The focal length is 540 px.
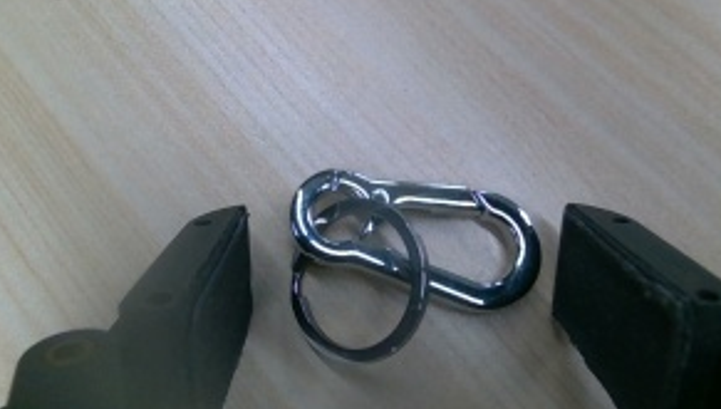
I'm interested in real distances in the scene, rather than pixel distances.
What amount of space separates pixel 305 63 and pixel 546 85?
0.052m

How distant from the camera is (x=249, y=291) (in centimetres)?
10.6

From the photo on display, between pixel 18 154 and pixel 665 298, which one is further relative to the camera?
pixel 18 154

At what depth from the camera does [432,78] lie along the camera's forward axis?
11.7cm

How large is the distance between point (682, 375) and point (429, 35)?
0.270 ft

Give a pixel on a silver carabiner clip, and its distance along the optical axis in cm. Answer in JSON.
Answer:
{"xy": [452, 249], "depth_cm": 11.1}

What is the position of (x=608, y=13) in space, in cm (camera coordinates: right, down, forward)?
(5.5, -4.2, 11.9)

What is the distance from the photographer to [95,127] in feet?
0.378

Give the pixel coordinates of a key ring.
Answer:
[358, 291]

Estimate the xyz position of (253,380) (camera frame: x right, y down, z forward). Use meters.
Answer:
(-0.021, 0.035, 0.106)

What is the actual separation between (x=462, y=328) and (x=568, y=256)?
29 millimetres

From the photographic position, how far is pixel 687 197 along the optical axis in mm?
112

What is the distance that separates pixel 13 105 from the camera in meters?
0.116

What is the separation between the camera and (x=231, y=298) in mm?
82

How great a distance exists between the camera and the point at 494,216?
0.363 feet

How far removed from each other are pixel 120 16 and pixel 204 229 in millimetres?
66

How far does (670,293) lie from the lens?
6.6cm

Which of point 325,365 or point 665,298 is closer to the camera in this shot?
point 665,298
